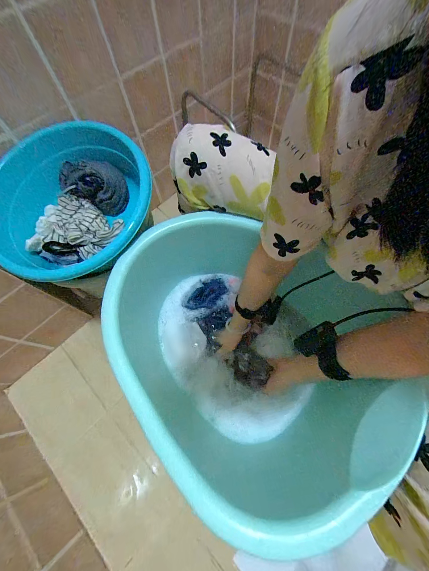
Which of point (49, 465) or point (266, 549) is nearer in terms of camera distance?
point (266, 549)

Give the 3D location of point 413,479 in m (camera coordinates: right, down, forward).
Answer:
(0.241, 0.234, 0.269)

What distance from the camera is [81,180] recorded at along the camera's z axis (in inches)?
20.20

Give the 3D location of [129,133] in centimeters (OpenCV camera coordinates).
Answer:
(-27.7, -49.4, 72.3)

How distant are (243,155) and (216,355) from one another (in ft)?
1.535

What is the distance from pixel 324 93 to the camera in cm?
16.8

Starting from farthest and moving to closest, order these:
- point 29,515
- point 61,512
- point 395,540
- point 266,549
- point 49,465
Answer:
point 49,465
point 61,512
point 29,515
point 395,540
point 266,549

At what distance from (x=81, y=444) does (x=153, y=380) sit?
323mm

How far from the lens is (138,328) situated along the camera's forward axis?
573mm

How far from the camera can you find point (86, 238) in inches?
20.21

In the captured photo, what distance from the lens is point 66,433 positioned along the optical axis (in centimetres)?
63.3

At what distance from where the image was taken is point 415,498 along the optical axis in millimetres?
259

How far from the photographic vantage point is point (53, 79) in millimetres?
492

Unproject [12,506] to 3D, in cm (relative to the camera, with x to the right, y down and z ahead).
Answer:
(-42.7, 46.9, 47.1)

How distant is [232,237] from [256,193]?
0.131 metres

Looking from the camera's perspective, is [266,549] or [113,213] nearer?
[266,549]

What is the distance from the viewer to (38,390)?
0.666 m

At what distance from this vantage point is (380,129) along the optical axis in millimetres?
170

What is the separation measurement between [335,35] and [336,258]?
231mm

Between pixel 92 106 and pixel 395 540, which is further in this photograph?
pixel 92 106

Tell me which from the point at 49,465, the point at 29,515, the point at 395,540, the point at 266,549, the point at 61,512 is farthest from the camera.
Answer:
the point at 49,465

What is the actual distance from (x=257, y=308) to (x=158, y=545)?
65.9cm

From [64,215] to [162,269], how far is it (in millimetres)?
274
